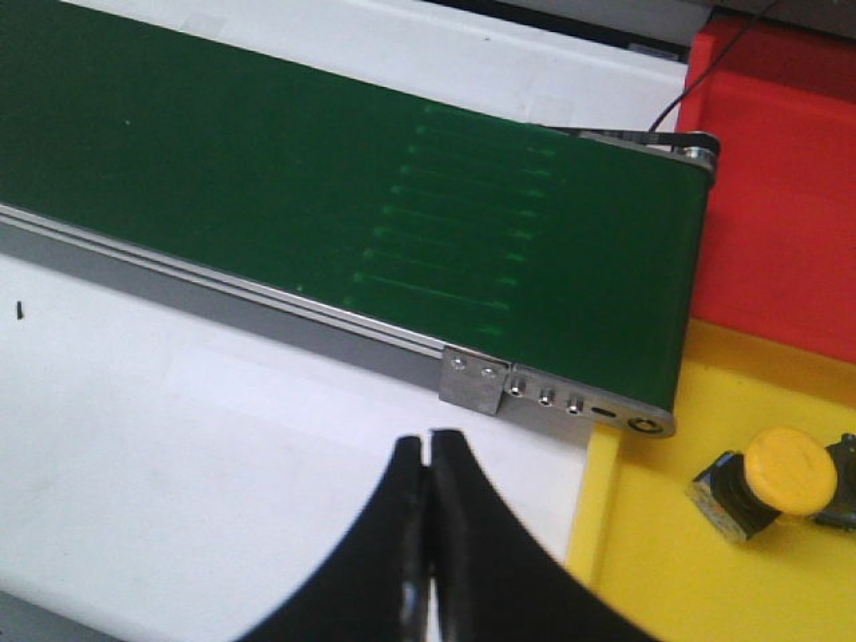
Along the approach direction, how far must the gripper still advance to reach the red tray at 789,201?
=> 35.0 cm
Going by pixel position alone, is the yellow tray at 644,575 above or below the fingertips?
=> below
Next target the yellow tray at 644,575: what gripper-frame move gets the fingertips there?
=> 10.8 cm to the right, 17.6 cm down, 17.1 cm forward
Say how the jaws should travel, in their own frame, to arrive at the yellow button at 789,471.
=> 15.4 cm to the right, 9.7 cm down, 14.7 cm forward
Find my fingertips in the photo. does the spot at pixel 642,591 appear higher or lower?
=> lower
